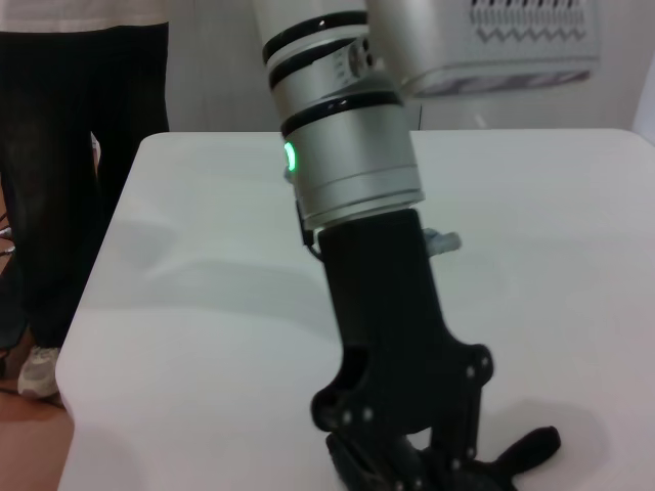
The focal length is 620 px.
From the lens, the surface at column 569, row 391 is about 0.398 metres away.
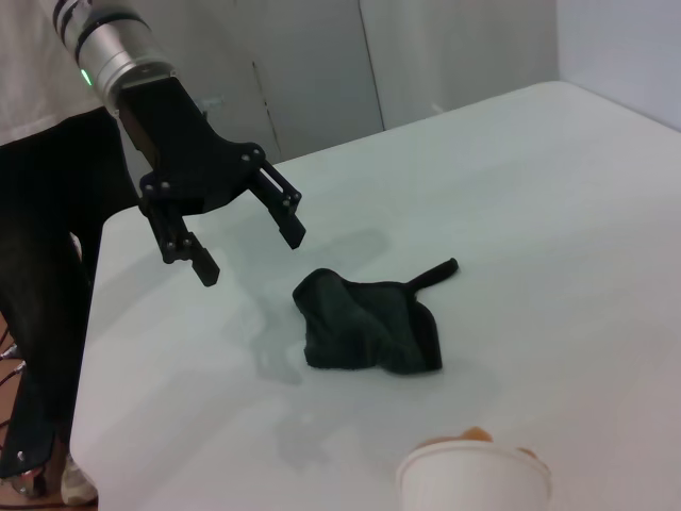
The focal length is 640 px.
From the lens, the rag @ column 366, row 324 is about 0.441 metres away.
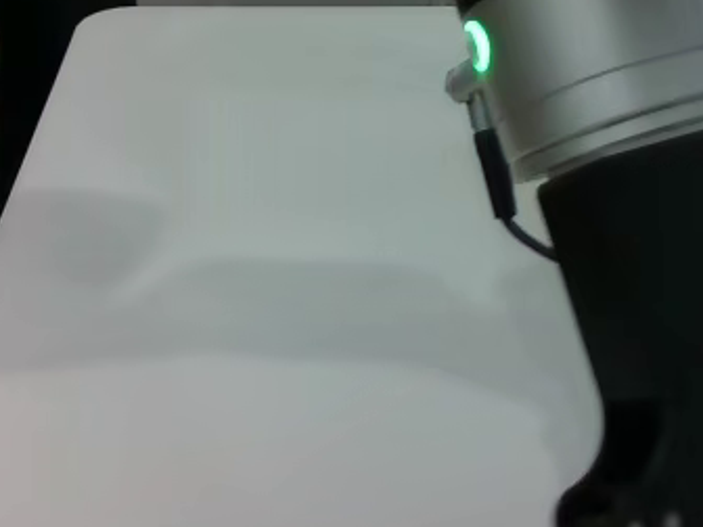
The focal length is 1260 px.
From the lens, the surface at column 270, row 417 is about 0.437 metres away.
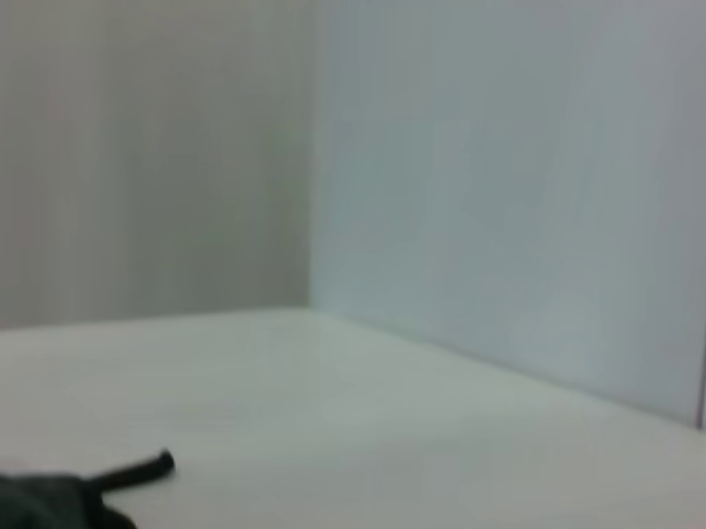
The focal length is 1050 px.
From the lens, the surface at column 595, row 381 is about 0.626 metres away.
